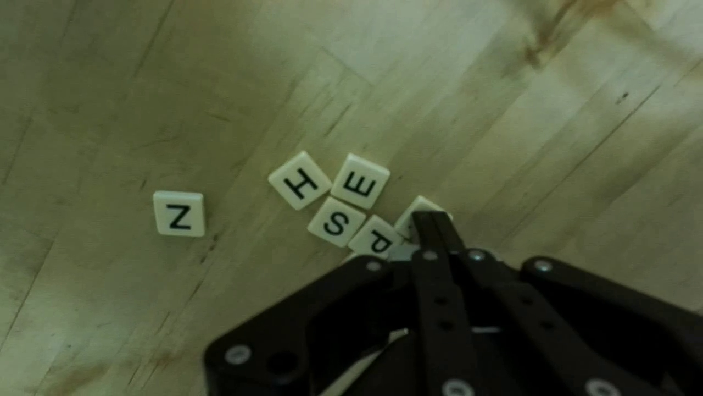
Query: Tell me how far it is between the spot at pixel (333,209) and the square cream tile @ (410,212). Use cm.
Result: 3.3 centimetres
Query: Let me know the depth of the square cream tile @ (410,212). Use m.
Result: 0.172 metres
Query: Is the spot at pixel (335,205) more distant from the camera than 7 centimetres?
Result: yes
